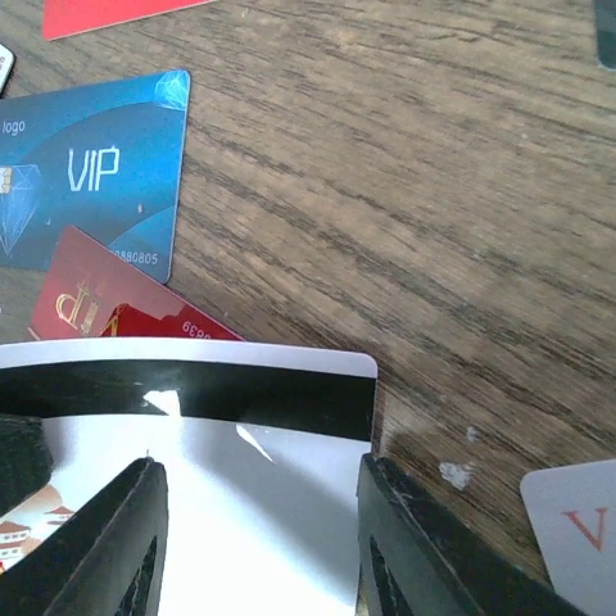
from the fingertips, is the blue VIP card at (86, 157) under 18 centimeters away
Yes

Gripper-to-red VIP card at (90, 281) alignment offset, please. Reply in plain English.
The sideways and vertical offset from the gripper's axis to the red VIP card at (90, 281) is 4.8 centimeters to the left and 1.9 centimeters up.

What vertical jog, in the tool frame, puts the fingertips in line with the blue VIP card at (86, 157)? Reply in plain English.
The TCP, moving up or down in the end effector's frame to center on the blue VIP card at (86, 157), needs to go 5.0 centimeters up.

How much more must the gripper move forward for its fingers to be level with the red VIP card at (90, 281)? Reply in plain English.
Depth-wise, along the approach, the red VIP card at (90, 281) lies in front of the fingers by 5.7 centimeters.

